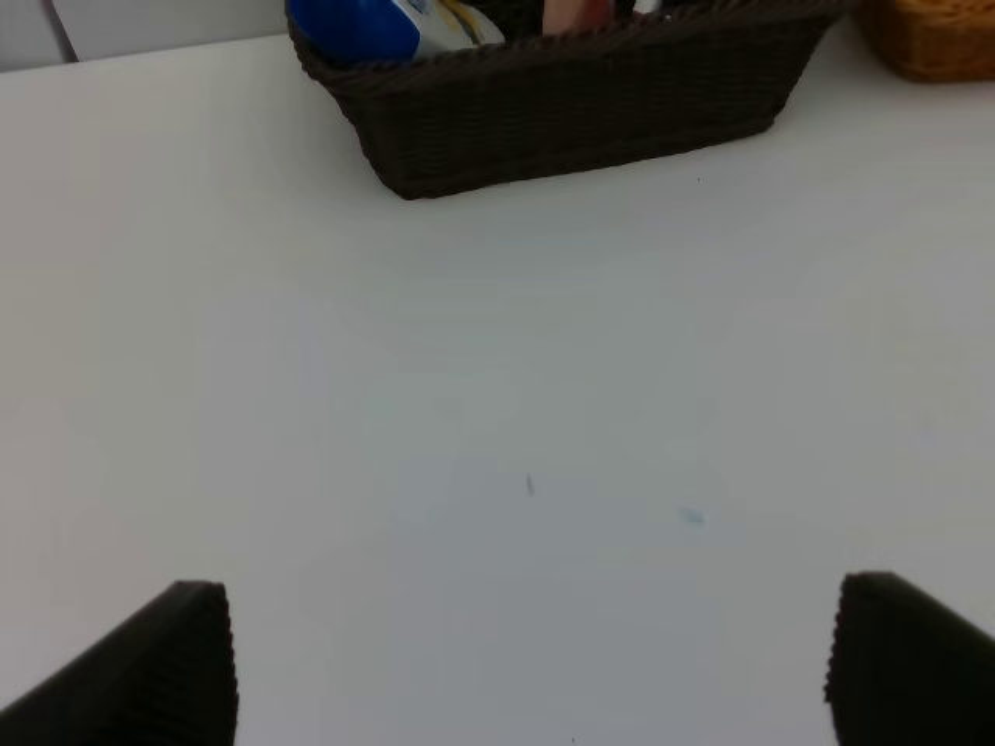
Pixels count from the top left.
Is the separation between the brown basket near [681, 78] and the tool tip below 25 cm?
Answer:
no
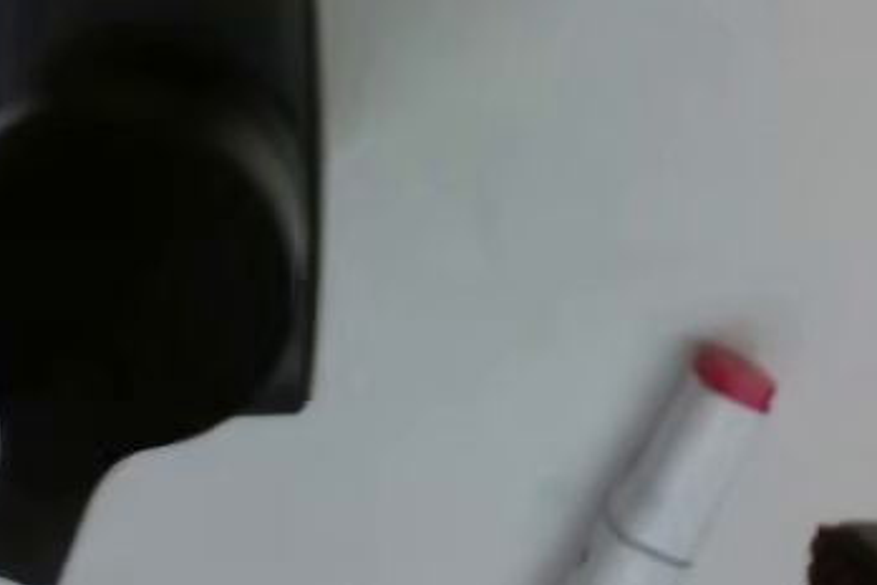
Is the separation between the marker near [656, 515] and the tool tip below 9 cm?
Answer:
no
